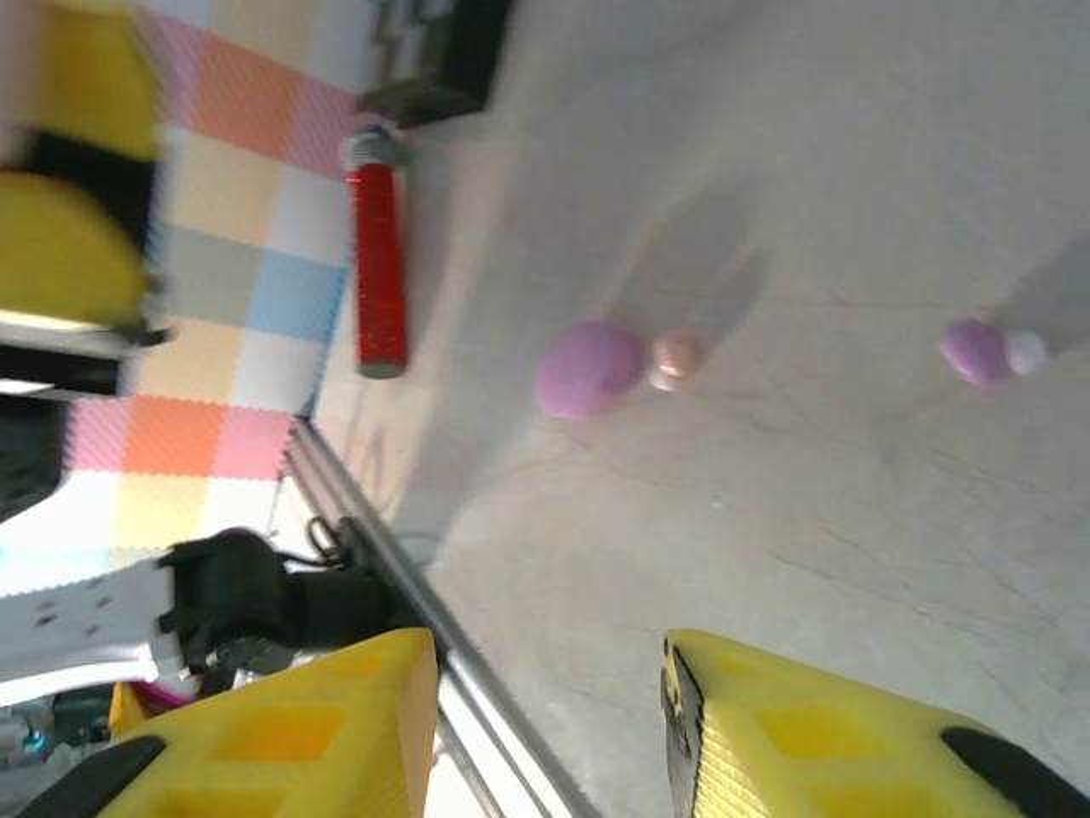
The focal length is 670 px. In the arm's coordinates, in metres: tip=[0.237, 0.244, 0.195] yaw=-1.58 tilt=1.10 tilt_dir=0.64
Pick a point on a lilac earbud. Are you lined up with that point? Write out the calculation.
Lilac earbud: at (976, 350)
Spot straight below the gripper: (998, 643)
Offset right in the picture ≈ 0.017 m (measured in the arm's xy plane; from this camera angle, the point appears left of the landing spot)
Offset up in the picture ≈ 0.083 m
Picture right, in the arm's axes = (cos(yaw), sin(yaw)) = (cos(-1.58), sin(-1.58)) = (-0.009, -1.000)
Picture up, in the arm's axes = (-sin(yaw), cos(yaw)) = (1.000, -0.009)
Move = offset right · picture right + offset up · picture up = 0.017 · (-0.009, -1.000) + 0.083 · (1.000, -0.009) = (0.083, -0.018) m
Goal = tip + move = (0.237, 0.244) + (0.083, -0.018) = (0.320, 0.226) m
Distance to move = √(0.083² + (-0.018)²) = 0.085 m
Lined up (within 0.02 m)? 0.085 ≥ 0.02, so no
